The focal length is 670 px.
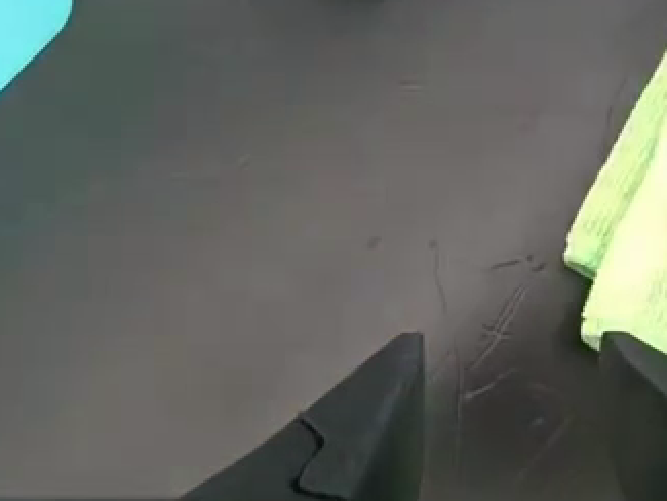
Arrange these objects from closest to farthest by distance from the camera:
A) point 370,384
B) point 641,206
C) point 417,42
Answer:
point 370,384, point 641,206, point 417,42

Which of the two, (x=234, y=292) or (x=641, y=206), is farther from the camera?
(x=234, y=292)

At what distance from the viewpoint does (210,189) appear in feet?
0.84

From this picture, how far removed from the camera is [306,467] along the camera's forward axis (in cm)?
6.5

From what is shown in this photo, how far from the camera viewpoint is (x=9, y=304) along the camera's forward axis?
0.886ft

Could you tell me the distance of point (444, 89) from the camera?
240 millimetres

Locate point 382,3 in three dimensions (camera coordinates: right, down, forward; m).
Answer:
(0.019, -0.093, 0.250)

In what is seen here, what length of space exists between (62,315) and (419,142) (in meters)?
0.14

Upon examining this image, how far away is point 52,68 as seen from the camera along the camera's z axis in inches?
11.02

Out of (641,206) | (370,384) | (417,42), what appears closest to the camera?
(370,384)

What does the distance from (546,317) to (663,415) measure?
149 millimetres

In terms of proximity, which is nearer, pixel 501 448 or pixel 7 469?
pixel 501 448

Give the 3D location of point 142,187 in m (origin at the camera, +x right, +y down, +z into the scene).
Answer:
(-0.069, -0.023, 0.264)

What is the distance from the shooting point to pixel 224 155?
257 mm

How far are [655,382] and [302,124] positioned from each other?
191 millimetres

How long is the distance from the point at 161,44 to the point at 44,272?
0.10 metres

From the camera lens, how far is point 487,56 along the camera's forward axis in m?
0.24

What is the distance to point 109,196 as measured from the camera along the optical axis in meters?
0.27

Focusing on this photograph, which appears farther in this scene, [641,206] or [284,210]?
[284,210]

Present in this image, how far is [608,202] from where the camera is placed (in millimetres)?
210

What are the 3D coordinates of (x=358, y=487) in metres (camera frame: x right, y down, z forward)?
(0.002, 0.022, 0.062)

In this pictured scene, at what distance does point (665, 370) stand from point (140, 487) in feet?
0.69

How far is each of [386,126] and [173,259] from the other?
0.09m
